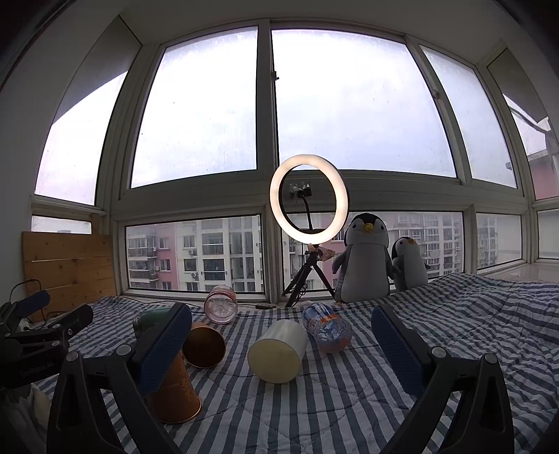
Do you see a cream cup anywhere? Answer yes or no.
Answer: Yes.
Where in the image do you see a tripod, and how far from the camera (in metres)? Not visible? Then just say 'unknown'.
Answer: column 312, row 258, 0.641 m
